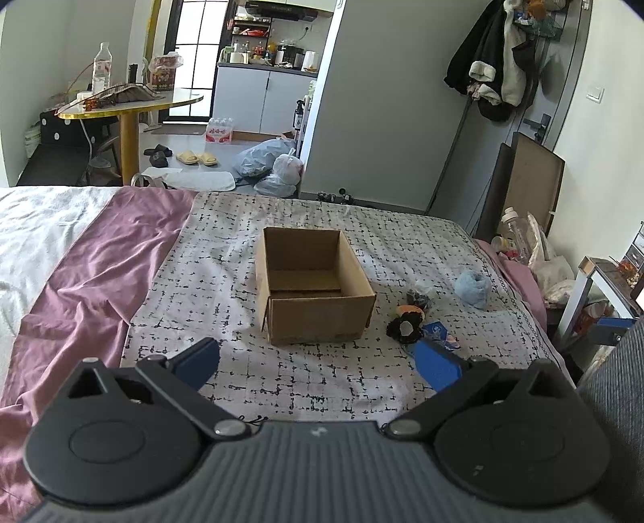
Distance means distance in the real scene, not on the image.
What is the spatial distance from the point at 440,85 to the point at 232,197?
4.957ft

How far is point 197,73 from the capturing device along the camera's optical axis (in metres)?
2.561

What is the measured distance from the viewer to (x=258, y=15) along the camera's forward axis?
2.185 m

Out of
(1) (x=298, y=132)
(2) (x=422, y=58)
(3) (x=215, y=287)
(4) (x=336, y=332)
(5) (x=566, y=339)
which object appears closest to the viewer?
(4) (x=336, y=332)

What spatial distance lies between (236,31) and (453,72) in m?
2.279

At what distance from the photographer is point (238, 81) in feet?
7.657

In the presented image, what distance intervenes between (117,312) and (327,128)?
1.568 m

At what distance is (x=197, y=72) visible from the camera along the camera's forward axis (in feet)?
8.367

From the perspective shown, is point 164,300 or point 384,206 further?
point 384,206

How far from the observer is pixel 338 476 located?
46 millimetres

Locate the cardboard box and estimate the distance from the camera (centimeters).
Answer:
(314, 300), 41.8 centimeters

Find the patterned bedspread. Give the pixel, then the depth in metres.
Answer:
[314,386], 0.421 metres

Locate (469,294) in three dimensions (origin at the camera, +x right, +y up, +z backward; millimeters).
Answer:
(361, -61, -652)

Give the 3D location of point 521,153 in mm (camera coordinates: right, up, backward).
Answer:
(784, 447, -905)

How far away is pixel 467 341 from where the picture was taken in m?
0.548

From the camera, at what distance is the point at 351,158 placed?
178.5 centimetres

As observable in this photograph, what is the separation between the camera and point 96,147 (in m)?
1.065

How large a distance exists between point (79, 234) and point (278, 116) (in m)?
2.491

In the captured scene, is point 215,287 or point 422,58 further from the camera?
point 422,58
